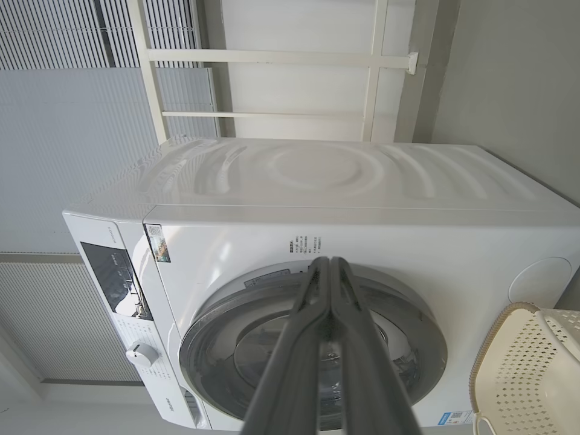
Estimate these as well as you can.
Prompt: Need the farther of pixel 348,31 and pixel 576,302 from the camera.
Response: pixel 348,31

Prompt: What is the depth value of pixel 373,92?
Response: 98.2 cm

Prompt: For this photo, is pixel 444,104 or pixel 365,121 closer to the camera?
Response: pixel 444,104

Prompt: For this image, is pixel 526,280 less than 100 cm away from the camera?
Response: yes

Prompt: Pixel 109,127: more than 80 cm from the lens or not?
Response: yes

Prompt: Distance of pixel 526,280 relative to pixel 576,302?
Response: 10.6 cm

